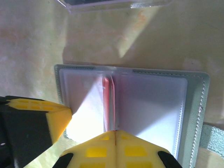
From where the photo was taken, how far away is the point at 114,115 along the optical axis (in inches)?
5.49

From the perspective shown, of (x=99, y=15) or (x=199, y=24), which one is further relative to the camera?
(x=99, y=15)

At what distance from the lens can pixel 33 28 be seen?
0.596 feet

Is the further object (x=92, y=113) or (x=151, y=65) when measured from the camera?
(x=92, y=113)

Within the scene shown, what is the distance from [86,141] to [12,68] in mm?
231

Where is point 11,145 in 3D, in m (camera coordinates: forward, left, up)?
(0.117, 0.088, -0.053)

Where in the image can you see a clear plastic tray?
[112,4]

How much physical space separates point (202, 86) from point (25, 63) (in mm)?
233

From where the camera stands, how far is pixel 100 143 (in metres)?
0.072

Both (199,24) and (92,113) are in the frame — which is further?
(92,113)

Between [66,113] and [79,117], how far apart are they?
1.7 cm

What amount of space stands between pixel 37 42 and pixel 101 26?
105 mm

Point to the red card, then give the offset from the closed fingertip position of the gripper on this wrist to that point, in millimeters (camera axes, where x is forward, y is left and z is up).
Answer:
[106,101], offset (46, 8, 19)

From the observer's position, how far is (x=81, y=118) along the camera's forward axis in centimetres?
16.3

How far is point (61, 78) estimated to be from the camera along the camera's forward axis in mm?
164

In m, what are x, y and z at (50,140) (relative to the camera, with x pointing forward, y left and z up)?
(0.135, 0.062, -0.056)

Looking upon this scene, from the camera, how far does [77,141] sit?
0.593 ft

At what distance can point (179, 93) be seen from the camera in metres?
0.106

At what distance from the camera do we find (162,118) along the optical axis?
0.118 m
